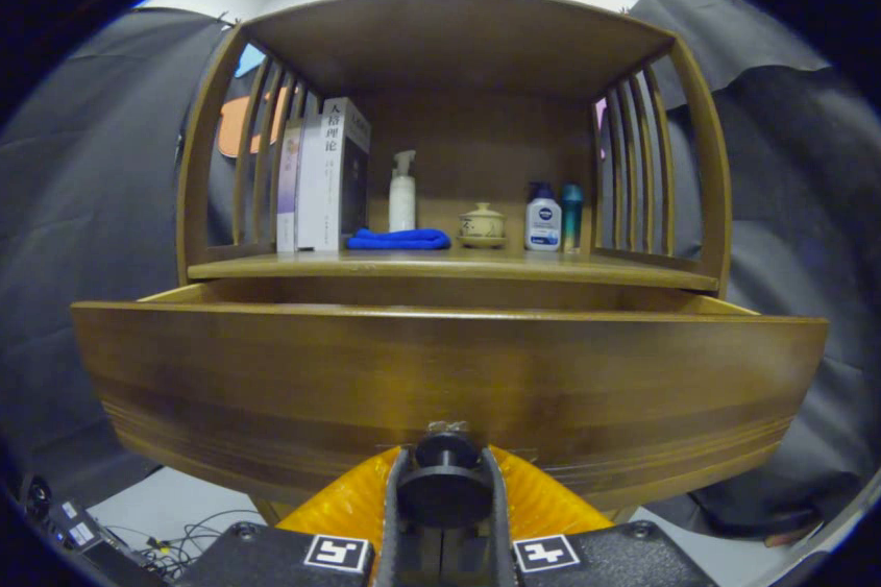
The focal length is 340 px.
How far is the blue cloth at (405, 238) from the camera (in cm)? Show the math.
Real size ≈ 14.0 cm
Edges: (349, 238), (448, 238)
Size in pixels = 448 - 349 = 99 px
Distance = focal length · real size / size in pixels = 340 · 14.0 / 99 = 48.1 cm
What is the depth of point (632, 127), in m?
0.374
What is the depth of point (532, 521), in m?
0.082
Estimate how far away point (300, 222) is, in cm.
43.0
